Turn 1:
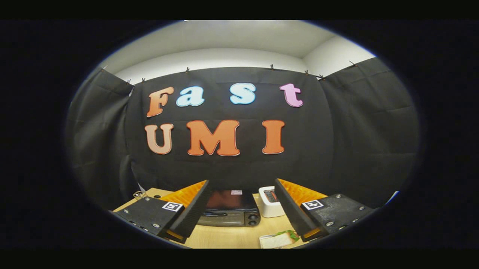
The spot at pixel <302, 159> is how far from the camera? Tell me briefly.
About 74.7 cm.

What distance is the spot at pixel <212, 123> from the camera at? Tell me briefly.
I'd estimate 71.5 cm.

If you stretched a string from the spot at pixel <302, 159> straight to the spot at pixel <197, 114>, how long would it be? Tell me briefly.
Close to 77.8 cm.

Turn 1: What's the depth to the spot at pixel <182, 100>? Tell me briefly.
71.7 cm or so.

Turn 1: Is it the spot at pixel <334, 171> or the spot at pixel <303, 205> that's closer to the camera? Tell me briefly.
The spot at pixel <303, 205>, it seems.

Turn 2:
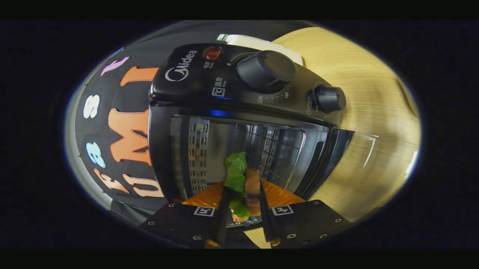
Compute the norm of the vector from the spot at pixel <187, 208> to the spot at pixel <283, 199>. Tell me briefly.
Approximately 8.0 cm.

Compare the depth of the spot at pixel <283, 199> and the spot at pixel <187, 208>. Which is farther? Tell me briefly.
The spot at pixel <283, 199> is more distant.

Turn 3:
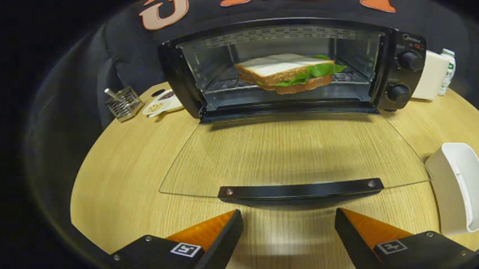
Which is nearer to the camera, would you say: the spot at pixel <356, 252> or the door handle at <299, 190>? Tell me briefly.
the spot at pixel <356, 252>

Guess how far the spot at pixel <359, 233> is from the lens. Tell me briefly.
The depth is 7.4 cm.

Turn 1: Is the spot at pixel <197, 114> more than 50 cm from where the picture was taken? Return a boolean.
True

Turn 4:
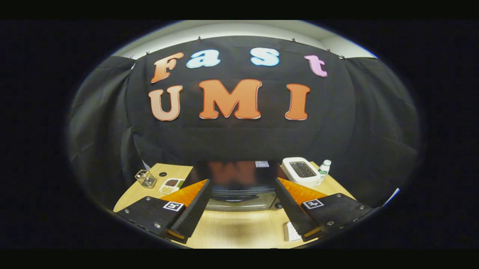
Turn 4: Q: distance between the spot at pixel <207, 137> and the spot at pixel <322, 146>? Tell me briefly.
Around 75.9 cm.

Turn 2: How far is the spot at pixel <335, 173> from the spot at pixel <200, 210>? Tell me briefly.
It's about 17.4 cm.

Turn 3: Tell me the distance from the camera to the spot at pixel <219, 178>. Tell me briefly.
Somewhere near 22.7 cm.

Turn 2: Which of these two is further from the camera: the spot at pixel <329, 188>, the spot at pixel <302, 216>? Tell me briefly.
the spot at pixel <329, 188>

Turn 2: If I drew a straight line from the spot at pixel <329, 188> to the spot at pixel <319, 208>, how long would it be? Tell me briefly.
I get 10.6 cm.

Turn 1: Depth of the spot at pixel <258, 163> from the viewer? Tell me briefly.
Close to 72.4 cm.

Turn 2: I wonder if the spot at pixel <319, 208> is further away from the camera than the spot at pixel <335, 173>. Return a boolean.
False

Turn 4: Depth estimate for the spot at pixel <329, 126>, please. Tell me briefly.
Roughly 66.7 cm from the viewpoint.

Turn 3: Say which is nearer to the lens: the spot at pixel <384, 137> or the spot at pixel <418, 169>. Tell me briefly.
The spot at pixel <418, 169>, it seems.

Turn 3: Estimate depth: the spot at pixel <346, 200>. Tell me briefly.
15.1 cm.

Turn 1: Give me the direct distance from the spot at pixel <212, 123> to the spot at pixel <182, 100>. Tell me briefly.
Best guess: 29.6 cm.

